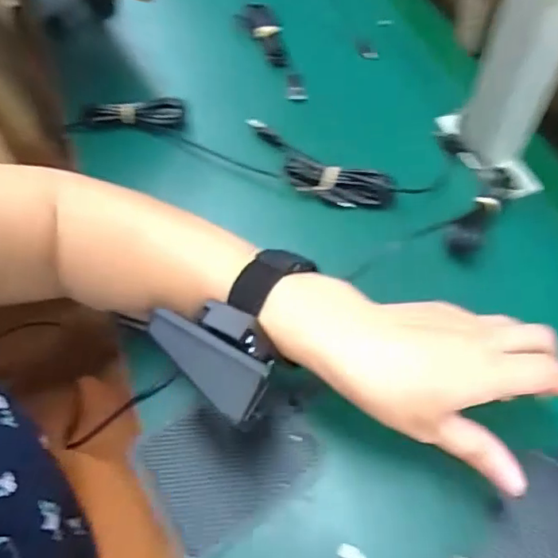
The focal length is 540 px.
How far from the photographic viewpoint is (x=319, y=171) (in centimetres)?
42.8

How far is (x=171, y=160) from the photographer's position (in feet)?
1.513

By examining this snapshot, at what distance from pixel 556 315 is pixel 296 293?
0.731 feet

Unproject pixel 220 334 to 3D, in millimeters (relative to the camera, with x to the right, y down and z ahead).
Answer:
(-27, 25, 270)

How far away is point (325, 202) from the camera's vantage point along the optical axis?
0.431 meters

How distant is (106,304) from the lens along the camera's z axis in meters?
0.326

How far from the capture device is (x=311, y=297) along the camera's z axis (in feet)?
0.944

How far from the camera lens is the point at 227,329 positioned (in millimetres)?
270

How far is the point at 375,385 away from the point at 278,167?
0.219 metres

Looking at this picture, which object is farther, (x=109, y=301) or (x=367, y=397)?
(x=109, y=301)

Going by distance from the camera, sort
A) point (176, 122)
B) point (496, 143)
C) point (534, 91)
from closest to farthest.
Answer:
point (534, 91) < point (496, 143) < point (176, 122)

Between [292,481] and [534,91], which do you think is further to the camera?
[534,91]

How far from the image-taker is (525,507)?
1.112 ft

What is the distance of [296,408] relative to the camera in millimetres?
356

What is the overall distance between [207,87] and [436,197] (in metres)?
0.548

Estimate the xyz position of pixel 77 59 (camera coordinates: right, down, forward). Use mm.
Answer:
(-211, -235, 569)

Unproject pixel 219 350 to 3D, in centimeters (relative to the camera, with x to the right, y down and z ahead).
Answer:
(-2.7, 3.2, 26.7)

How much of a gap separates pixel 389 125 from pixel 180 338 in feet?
1.485

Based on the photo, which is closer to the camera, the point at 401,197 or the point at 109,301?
the point at 109,301

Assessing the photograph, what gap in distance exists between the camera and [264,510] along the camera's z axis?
0.331 m

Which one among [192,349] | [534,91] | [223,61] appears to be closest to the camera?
[192,349]

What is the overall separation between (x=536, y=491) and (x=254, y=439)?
0.176 meters

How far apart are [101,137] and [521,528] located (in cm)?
43.1
